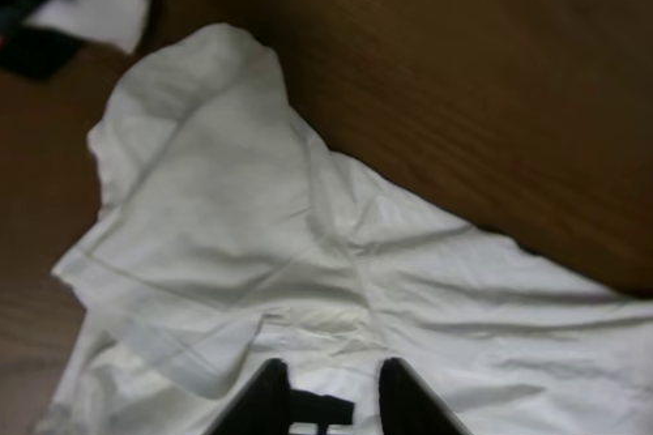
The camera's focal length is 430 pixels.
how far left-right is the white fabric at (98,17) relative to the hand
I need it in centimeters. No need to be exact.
left by 13

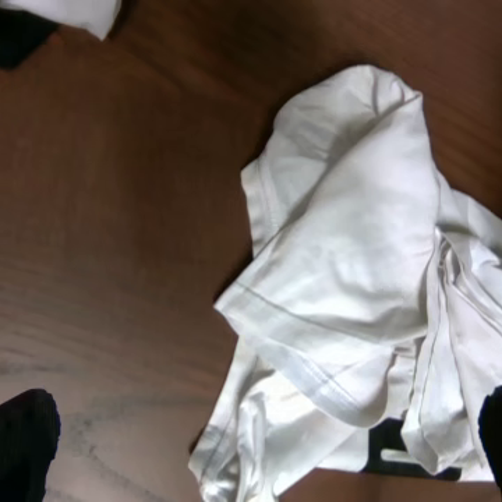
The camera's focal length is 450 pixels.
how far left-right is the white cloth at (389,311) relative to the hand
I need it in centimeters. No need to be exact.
right by 8

